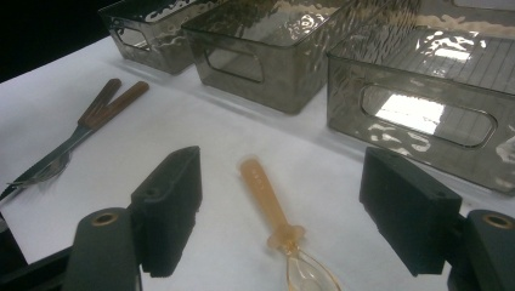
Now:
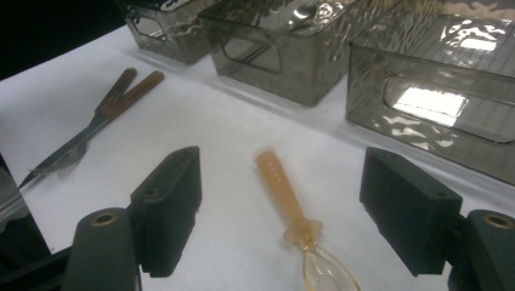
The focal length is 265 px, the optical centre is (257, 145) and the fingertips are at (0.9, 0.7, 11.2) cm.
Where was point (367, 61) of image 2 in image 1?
[345, 71]
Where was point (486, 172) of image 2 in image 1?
[458, 175]
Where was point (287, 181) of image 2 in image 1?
[270, 188]
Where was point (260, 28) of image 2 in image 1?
[243, 39]
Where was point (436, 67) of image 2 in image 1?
[408, 76]
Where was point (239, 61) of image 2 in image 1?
[223, 71]
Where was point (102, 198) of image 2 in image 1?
[85, 209]
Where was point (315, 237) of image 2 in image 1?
[298, 241]
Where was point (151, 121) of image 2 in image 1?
[135, 131]
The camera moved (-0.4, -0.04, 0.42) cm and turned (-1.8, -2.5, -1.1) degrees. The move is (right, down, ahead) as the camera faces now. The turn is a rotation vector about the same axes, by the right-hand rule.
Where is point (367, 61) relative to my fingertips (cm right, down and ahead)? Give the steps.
Match in image 1: (345, 71)
Lens distortion: small
Without the rotation = (345, 71) rotated by (1.8, 2.5, 1.1) degrees = (360, 63)
Shift in x = 360 - 367 = -7 px, too small to triangulate
Depth ≈ 19.5 cm
Right of the camera ≈ 8.2 cm
Down from the camera ≈ -6.3 cm
Offset = (right, down, depth) - fingertips = (8.2, -6.3, 19.5) - (0.9, 0.7, 11.2) = (7.3, -7.0, 8.3) cm
Between the fingers? no
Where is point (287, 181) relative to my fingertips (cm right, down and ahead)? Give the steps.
Match in image 1: (270, 188)
Lens distortion: small
Without the rotation = (270, 188) rotated by (1.8, 2.5, 1.1) degrees = (281, 180)
Shift in x = 281 - 287 = -6 px, too small to triangulate
Depth ≈ 20.3 cm
Right of the camera = (x - centre x) × depth / focal length = (287 - 257) × 20.3 / 265 = 2.3 cm
Down from the camera = (y - centre y) × depth / focal length = (181 - 145) × 20.3 / 265 = 2.8 cm
Offset = (right, down, depth) - fingertips = (2.3, 2.8, 20.3) - (0.9, 0.7, 11.2) = (1.4, 2.1, 9.1) cm
Between the fingers? no
